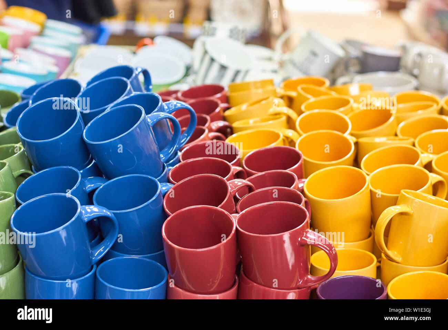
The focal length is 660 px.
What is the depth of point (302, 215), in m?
0.76
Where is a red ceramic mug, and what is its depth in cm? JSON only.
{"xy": [280, 245], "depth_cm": 72.7}
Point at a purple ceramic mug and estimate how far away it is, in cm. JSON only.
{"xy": [352, 288], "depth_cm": 76.4}
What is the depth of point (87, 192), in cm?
82.2
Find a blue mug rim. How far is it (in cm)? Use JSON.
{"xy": [49, 231], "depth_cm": 73.4}
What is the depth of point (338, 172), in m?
0.89
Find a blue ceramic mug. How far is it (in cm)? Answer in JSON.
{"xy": [60, 235], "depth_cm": 72.8}
